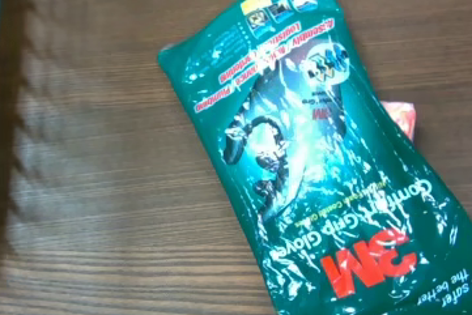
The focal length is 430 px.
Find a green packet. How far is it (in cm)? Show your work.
Location: (379, 265)
Opposite edges: (255, 255), (418, 153)
Span in the image = sqrt((418 - 255)^2 + (255 - 153)^2) = 192 px
Real span ≈ 12.7 cm
Depth = focal length * real span / span in the image = 430 * 12.7 / 192 = 28.4 cm
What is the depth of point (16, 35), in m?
0.384
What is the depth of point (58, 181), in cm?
35.7
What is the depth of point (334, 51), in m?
0.290
